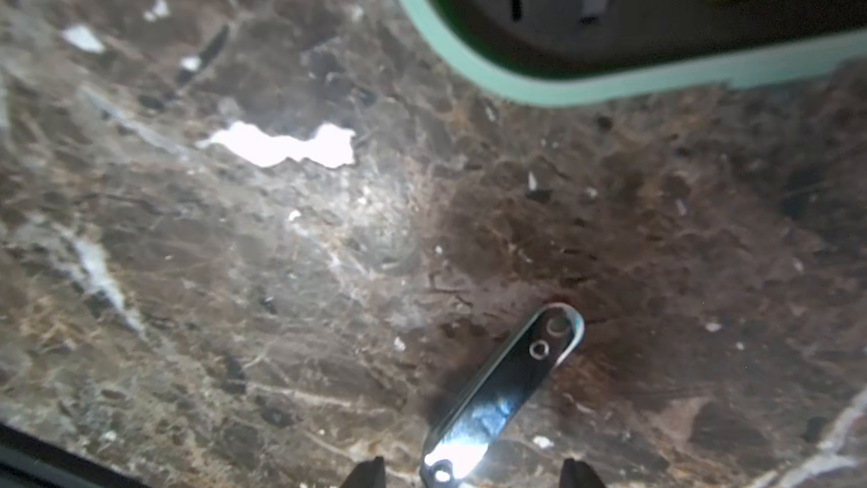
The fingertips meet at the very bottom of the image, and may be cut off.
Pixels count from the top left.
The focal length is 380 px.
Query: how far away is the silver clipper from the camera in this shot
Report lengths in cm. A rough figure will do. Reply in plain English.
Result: It's about 9 cm away.
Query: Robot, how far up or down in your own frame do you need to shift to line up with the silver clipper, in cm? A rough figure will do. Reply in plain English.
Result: Moving 2 cm up aligns it.
